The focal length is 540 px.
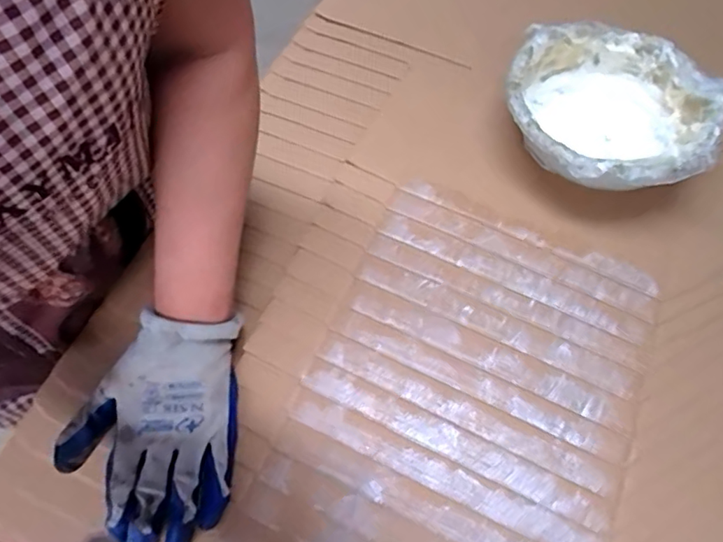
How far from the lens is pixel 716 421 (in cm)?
42.0

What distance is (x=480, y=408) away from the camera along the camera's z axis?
16.51 inches

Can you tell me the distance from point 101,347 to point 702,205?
0.568 metres

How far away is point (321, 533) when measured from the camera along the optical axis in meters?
0.403

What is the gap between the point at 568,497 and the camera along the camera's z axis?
1.291ft

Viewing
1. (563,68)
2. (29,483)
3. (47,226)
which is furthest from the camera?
(563,68)

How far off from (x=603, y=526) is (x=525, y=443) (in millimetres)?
77

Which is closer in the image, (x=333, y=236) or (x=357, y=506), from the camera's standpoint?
(x=357, y=506)

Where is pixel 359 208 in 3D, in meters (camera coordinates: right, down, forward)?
(-0.001, -0.059, 0.502)

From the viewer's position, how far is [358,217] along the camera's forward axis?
1.630 ft

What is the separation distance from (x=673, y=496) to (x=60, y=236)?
0.466 m

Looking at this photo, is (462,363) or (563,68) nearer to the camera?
(462,363)

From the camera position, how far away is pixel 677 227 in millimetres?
471

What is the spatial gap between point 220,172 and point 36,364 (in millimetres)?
289

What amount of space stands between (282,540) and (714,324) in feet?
1.298

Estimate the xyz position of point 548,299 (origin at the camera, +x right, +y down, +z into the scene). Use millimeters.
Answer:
(159, 24, 444)

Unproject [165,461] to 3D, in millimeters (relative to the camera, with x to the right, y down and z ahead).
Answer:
(-141, 139, 408)

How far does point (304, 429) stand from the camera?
17.11 inches

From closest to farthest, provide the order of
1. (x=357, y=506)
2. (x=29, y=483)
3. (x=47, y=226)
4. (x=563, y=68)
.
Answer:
(x=47, y=226) < (x=357, y=506) < (x=29, y=483) < (x=563, y=68)

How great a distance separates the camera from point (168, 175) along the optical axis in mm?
382

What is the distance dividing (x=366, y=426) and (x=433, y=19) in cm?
71.2

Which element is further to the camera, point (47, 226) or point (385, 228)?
point (385, 228)

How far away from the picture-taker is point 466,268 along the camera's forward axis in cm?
46.3
